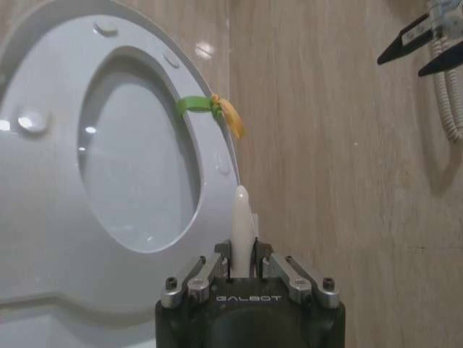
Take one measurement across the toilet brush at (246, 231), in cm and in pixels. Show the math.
Physical size ≈ 2.1 cm
Edges: (232, 231), (255, 232)
Apparent size = √((255 − 232)² + (232 − 231)²) = 23 px
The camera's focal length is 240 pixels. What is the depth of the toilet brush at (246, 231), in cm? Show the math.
Distance = focal length × physical size / apparent size = 240 × 2.1 / 23 = 21.9 cm
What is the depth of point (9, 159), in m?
0.250
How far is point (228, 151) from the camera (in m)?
0.506
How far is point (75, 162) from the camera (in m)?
0.304
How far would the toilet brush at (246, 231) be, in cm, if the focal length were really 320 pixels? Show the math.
Distance = focal length × physical size / apparent size = 320 × 2.1 / 23 = 29.2 cm
